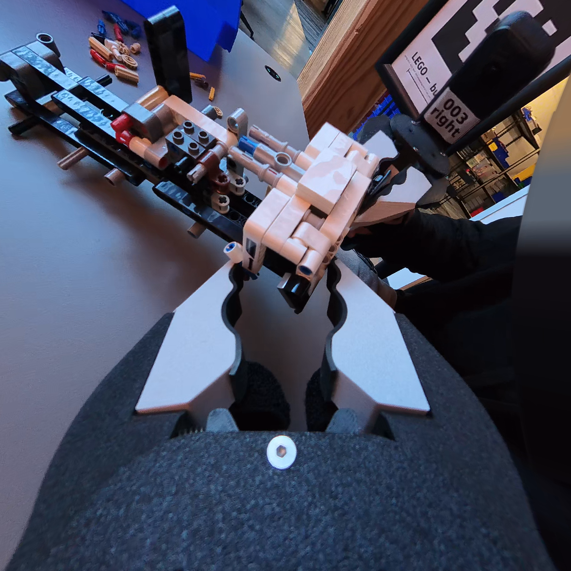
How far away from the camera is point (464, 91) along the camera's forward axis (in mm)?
190

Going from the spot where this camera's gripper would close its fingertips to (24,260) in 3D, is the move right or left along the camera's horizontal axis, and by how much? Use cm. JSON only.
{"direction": "left", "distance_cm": 12.4}

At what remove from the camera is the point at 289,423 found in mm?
152

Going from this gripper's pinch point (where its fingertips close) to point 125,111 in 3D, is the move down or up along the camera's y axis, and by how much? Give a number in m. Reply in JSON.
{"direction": "up", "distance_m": 0.065}

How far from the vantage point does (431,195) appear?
19.7 cm

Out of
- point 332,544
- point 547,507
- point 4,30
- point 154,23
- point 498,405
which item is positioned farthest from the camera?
point 498,405

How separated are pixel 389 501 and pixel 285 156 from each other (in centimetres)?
11.2

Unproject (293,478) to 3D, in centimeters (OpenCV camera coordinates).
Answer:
(0.2, 3.7, 4.6)

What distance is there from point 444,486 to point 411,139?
0.810 ft

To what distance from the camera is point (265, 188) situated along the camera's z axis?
0.794 feet

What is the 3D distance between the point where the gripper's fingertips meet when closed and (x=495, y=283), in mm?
361

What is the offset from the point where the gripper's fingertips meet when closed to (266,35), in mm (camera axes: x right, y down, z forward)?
(-229, -3069, 2802)

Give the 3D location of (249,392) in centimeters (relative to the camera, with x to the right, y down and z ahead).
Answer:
(-2.2, 6.6, 14.7)

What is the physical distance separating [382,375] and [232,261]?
82 mm

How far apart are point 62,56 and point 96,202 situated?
0.14 meters

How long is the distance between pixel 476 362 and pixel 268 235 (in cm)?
38.4

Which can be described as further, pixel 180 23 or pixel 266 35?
pixel 266 35

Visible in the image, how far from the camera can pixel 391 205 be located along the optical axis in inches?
6.71

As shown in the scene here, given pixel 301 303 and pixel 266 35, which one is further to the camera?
pixel 266 35

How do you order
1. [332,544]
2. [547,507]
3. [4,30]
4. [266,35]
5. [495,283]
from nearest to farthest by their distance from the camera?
[332,544] → [4,30] → [547,507] → [495,283] → [266,35]

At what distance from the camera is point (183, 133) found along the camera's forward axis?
111 mm

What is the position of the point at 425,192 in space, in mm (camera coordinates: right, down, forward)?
(113, -75, 193)

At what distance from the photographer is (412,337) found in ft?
0.27

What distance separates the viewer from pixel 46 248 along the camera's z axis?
0.397 feet

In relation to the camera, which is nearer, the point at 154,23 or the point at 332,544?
the point at 332,544

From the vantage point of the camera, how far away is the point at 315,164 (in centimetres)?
9.5

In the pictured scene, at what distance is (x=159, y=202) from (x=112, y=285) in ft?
0.24
